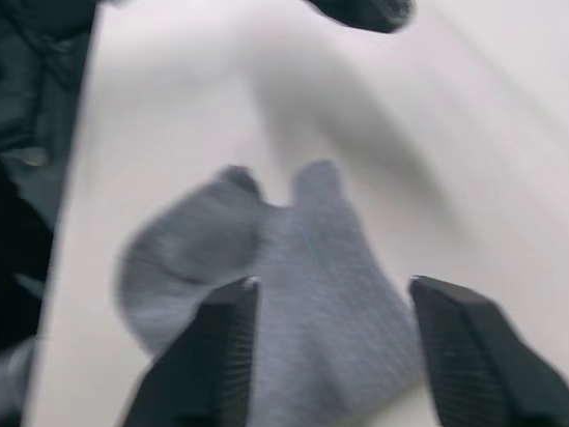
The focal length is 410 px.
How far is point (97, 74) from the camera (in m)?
0.279
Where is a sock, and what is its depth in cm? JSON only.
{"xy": [200, 246], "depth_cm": 15.8}
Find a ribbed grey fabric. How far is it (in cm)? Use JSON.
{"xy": [338, 342], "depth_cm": 13.0}
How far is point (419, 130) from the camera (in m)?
0.211
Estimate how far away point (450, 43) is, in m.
0.239
